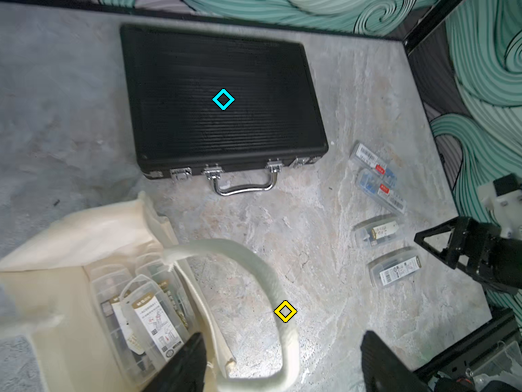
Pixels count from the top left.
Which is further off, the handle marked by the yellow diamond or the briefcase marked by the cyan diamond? the briefcase
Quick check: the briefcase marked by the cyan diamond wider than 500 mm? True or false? false
